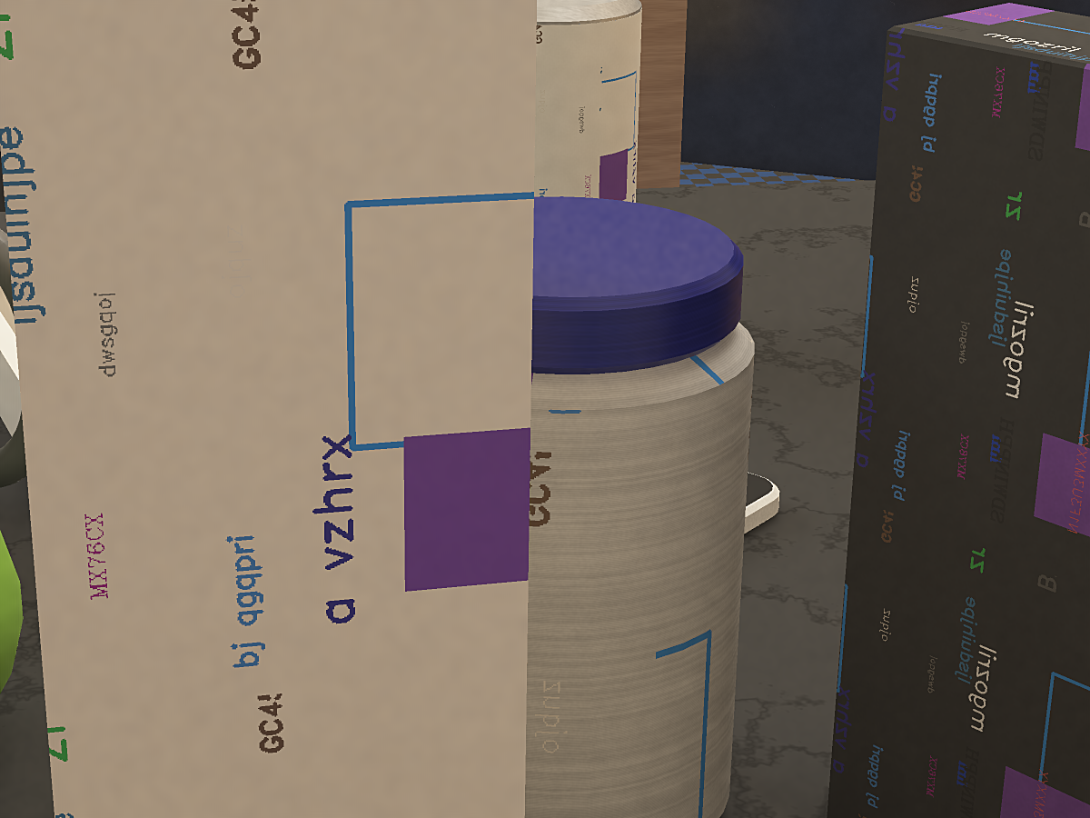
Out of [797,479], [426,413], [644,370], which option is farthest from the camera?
[797,479]

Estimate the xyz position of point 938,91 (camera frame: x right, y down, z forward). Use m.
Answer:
(0.071, -0.057, 0.378)

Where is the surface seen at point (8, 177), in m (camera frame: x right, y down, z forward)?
(-0.061, -0.026, 0.236)

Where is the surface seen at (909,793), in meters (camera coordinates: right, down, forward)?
(0.074, 0.078, 0.426)

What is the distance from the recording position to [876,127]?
3.73 m

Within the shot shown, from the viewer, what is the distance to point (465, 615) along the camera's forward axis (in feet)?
0.89

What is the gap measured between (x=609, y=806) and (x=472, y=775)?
0.14m

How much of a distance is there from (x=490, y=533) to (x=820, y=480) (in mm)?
367

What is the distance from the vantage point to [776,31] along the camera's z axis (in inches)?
146.80

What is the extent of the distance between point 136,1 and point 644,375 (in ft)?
0.57

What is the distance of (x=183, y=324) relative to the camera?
0.25m

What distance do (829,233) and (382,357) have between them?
24.63 inches

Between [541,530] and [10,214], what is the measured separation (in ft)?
0.56

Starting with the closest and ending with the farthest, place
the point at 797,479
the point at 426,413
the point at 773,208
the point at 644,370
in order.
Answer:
1. the point at 426,413
2. the point at 644,370
3. the point at 797,479
4. the point at 773,208

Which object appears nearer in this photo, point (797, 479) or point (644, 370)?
point (644, 370)

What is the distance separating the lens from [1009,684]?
400mm

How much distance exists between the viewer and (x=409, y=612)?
268 mm

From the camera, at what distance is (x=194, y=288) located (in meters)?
0.25

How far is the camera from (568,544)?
0.39m

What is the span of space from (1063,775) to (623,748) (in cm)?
8.4

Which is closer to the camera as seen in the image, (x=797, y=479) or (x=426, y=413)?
(x=426, y=413)

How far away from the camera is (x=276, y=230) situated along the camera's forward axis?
24.6 centimetres
